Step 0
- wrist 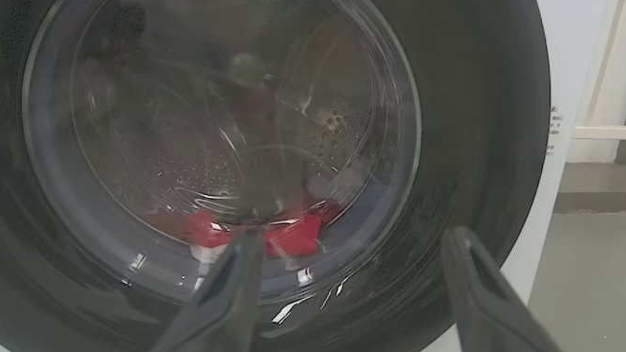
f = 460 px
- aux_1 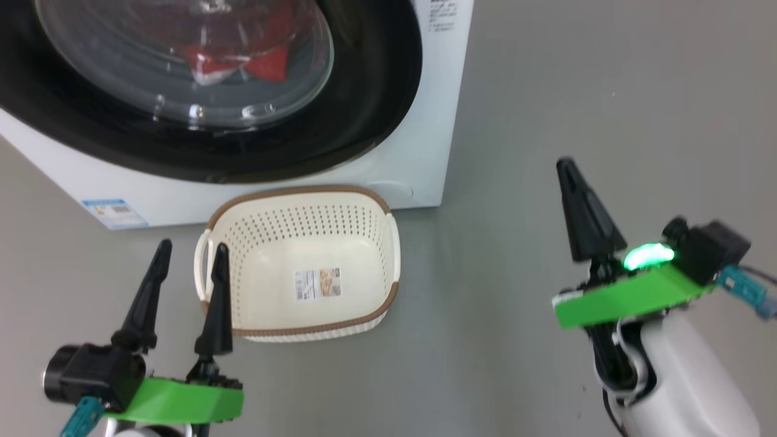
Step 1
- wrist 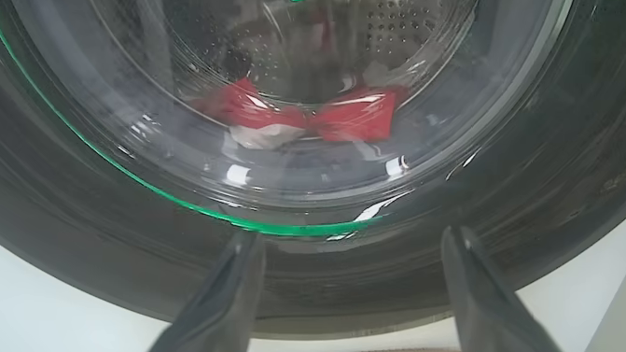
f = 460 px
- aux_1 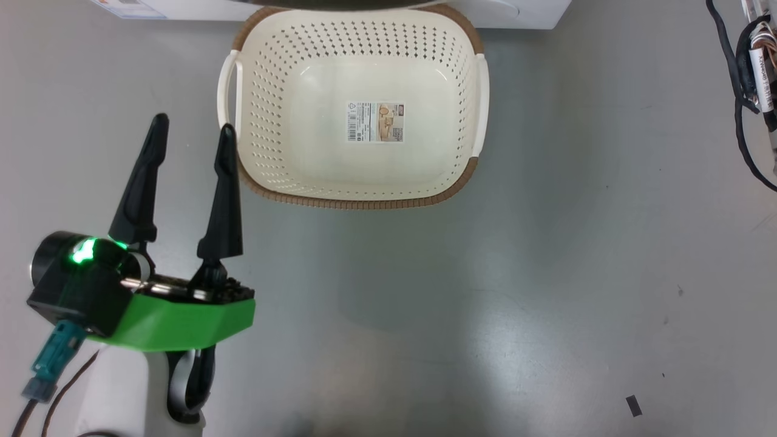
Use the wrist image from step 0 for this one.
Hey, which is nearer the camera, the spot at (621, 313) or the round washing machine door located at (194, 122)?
the round washing machine door located at (194, 122)

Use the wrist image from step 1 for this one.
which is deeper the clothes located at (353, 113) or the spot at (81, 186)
the clothes located at (353, 113)

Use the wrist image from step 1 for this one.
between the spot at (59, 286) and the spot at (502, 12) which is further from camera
the spot at (59, 286)

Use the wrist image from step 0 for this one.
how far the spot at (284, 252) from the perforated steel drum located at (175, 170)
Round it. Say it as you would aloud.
fourteen centimetres

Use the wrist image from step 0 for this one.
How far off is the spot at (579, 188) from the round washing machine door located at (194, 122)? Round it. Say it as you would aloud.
one hundred thirty-seven centimetres

